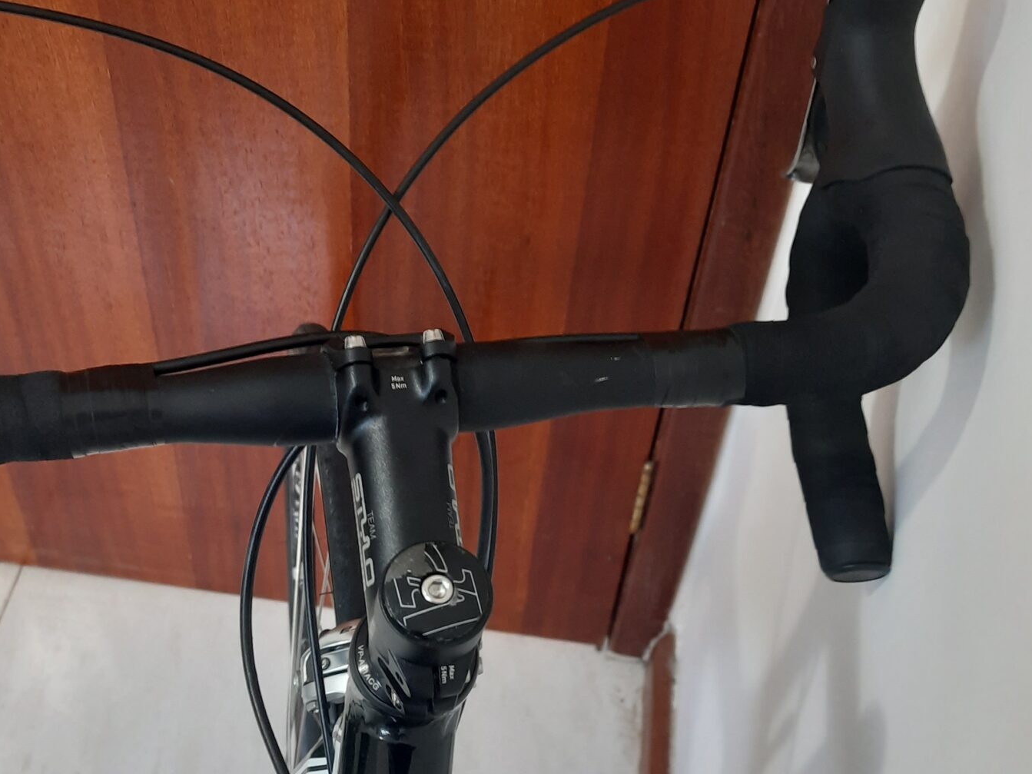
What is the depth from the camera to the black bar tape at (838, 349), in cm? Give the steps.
Edges: (938, 171), (825, 574)
Physical size across the line of sight ≈ 17.7 cm
Apparent size = √((938 − 825)² + (574 − 171)²) = 419 px
Focal length ≈ 1360 px
Depth = focal length × physical size / apparent size = 1360 × 17.7 / 419 = 57.5 cm
